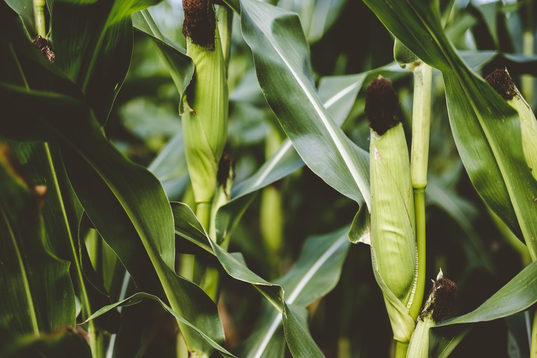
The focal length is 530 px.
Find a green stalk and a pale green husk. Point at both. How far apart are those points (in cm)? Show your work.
Green stalk: pixel (420, 170), depth ≈ 62.3 cm
Pale green husk: pixel (392, 227), depth ≈ 58.1 cm
Offset in the image plane ≈ 7.6 cm
Depth offset = 62.3 - 58.1 = 4.2 cm
Total distance = √(offset in the image plane² + depth offset²) = √(7.6² + 4.2²) = 8.7 cm
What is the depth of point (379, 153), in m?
0.588
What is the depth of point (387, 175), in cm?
58.1
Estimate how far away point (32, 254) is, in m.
0.556
